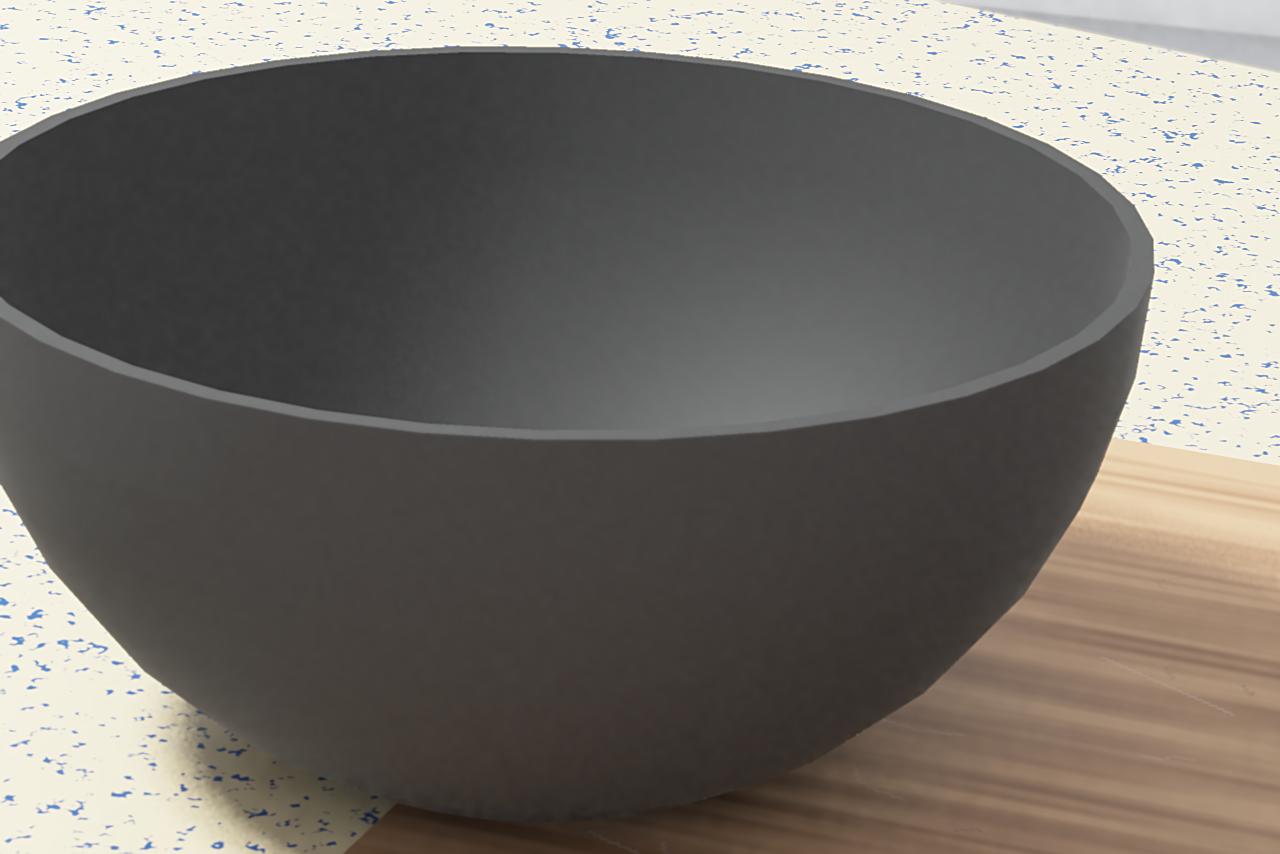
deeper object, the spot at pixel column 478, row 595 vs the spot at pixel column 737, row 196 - The spot at pixel column 737, row 196.
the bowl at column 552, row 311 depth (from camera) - 73.5 cm.
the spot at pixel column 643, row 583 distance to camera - 59.8 cm.
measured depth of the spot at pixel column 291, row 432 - 59.4 cm.
